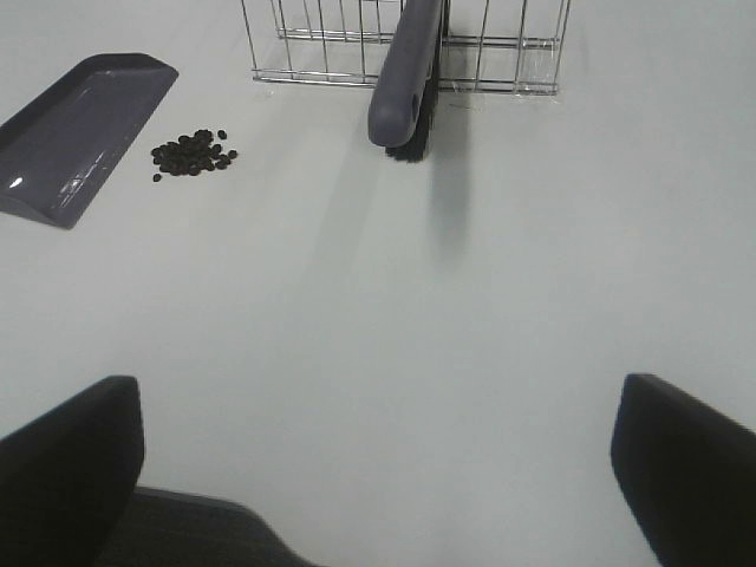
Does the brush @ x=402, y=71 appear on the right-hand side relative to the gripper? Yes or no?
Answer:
yes
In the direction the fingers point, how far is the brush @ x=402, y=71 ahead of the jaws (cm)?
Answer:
26.6 cm
